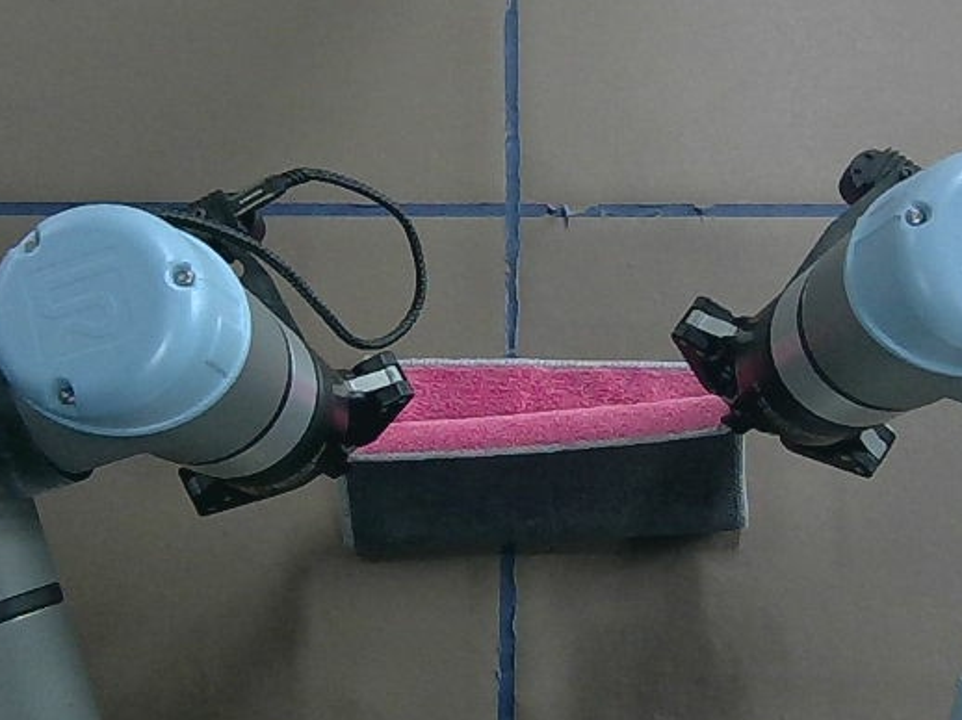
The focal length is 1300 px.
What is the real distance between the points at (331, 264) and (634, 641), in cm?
32.2
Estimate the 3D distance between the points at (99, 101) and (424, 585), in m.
0.42
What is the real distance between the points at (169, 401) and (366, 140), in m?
0.51
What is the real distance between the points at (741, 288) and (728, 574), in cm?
19.6
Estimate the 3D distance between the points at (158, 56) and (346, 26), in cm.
13.7
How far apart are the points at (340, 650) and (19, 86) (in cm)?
47.1
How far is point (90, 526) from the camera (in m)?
0.82
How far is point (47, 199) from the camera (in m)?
0.90
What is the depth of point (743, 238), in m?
0.89
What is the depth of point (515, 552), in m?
0.81
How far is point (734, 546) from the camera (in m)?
0.82
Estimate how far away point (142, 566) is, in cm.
80.8
